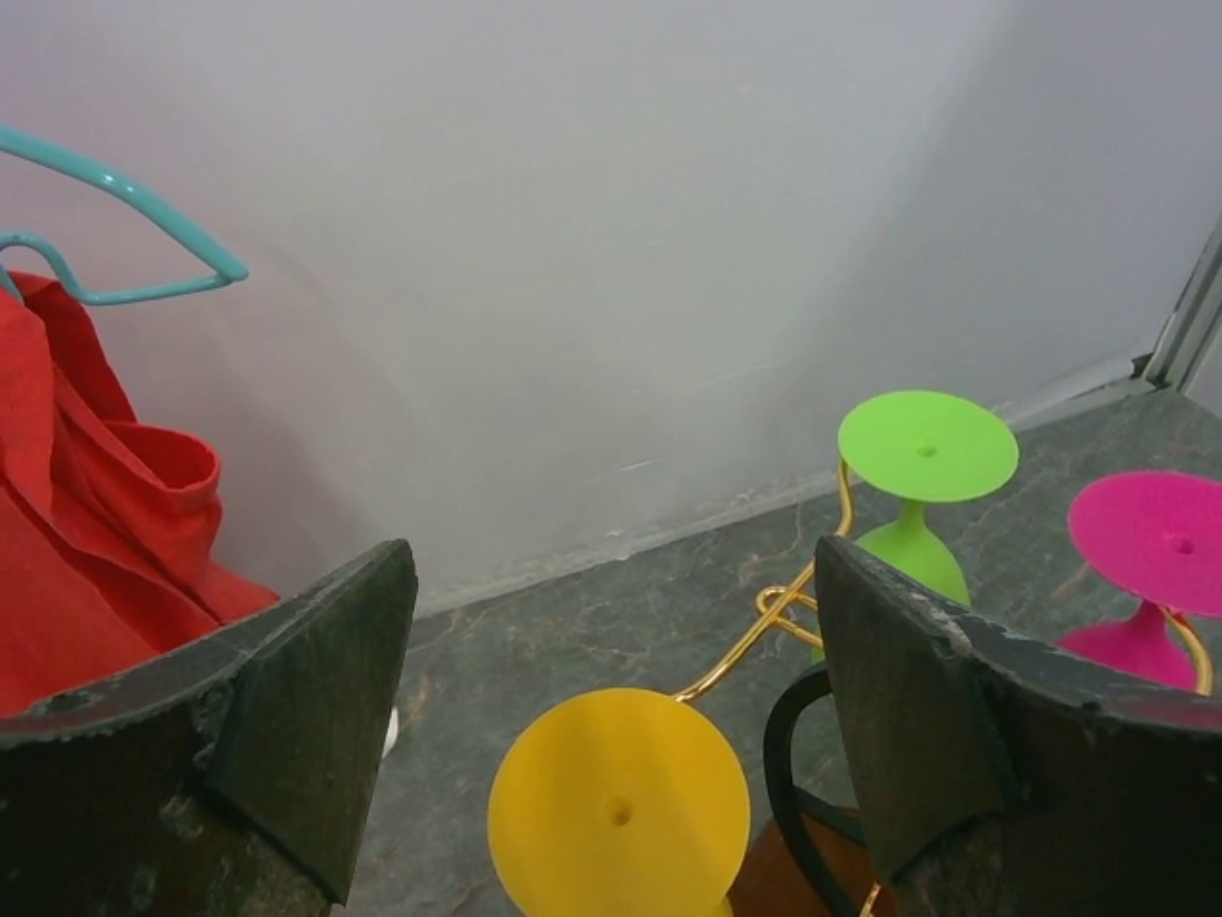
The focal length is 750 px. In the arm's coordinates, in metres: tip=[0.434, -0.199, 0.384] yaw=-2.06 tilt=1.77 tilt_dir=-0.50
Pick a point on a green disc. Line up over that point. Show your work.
Green disc: at (927, 447)
Going straight down, the gripper lands at: (639, 804)
Error right in the picture ≈ 0.131 m
Error up in the picture ≈ 0.156 m
Picture right, in the arm's axes = (cos(yaw), sin(yaw)) = (cos(-2.06), sin(-2.06)) = (-0.470, -0.883)
Picture up, in the arm's axes = (-sin(yaw), cos(yaw)) = (0.883, -0.470)
Move = error right × picture right + error up × picture up = 0.131 × (-0.470, -0.883) + 0.156 × (0.883, -0.470) = (0.076, -0.189) m
New position = tip + move = (0.434, -0.199) + (0.076, -0.189) = (0.510, -0.388) m
Length of the move = √(0.076² + (-0.189)²) = 0.204 m
Already lined up (within 0.02 m)? 0.204 ≥ 0.02, so no
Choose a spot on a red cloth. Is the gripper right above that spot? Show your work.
Red cloth: at (111, 581)
Going straight down, the gripper lands at: (639, 804)
Error right in the picture ≈ -0.223 m
Error up in the picture ≈ 0.107 m
Picture right, in the arm's axes = (cos(yaw), sin(yaw)) = (cos(-2.06), sin(-2.06)) = (-0.470, -0.883)
Picture up, in the arm's axes = (-sin(yaw), cos(yaw)) = (0.883, -0.470)
Move = error right × picture right + error up × picture up = -0.223 × (-0.470, -0.883) + 0.107 × (0.883, -0.470) = (0.199, 0.147) m
New position = tip + move = (0.434, -0.199) + (0.199, 0.147) = (0.633, -0.052) m
Length of the move = √(0.199² + 0.147²) = 0.247 m
Lined up (within 0.02 m)? 0.247 ≥ 0.02, so no
